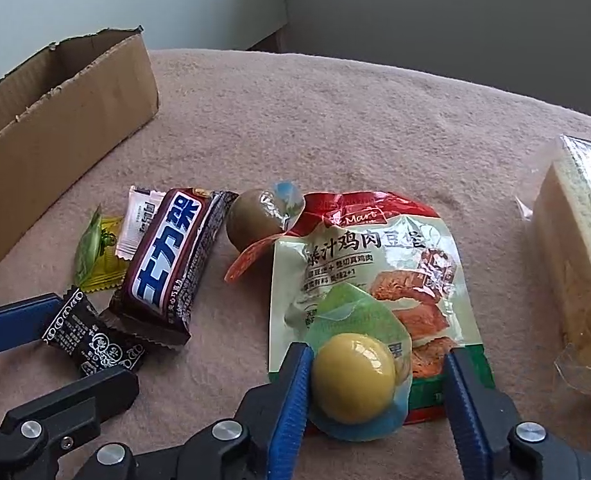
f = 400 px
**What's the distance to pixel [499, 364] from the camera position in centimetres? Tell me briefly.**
Looking through the camera, pixel [499, 364] is about 12 cm away.

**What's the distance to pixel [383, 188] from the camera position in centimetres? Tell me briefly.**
Looking through the camera, pixel [383, 188] is about 18 cm away.

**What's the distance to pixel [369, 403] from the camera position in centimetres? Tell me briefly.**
Looking through the camera, pixel [369, 403] is about 10 cm away.

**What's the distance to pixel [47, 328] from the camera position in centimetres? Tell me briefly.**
Looking through the camera, pixel [47, 328] is about 14 cm away.

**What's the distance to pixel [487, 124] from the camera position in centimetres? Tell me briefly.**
Looking through the camera, pixel [487, 124] is about 21 cm away.

